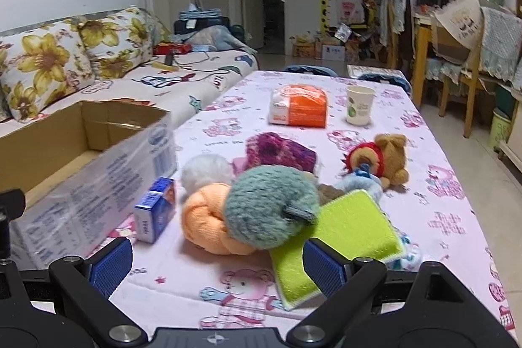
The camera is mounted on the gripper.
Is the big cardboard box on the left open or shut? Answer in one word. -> Open
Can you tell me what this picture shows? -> A robot gripper faces a long table with a pink patterned cloth, holding balls of yarn, a plush bear, a paper cup, a cardboard box and other small items, with a sofa alongside.
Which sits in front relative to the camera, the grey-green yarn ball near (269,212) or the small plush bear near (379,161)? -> grey-green yarn ball
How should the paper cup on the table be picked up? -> Grip it gently around the sides so it doesn't get crushed, and keep it upright.
